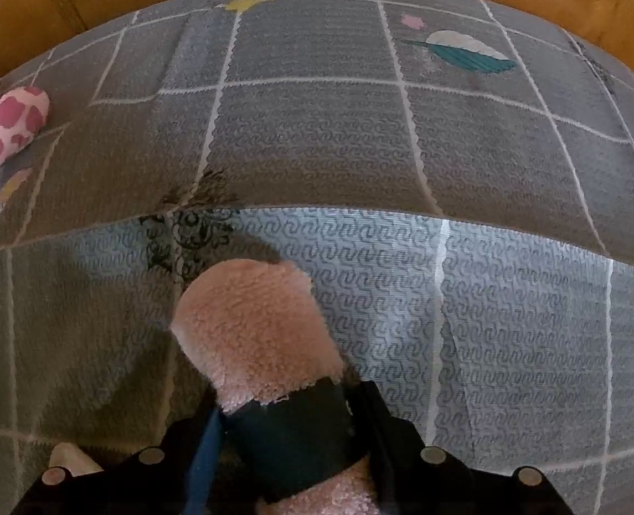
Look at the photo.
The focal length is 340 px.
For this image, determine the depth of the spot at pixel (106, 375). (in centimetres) 12.0
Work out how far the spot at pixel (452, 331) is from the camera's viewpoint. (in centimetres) 12.7
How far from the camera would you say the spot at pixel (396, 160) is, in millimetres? 156
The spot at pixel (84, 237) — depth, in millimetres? 136
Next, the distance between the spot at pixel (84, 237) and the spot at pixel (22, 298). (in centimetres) 5.7
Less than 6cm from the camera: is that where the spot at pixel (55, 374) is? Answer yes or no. no
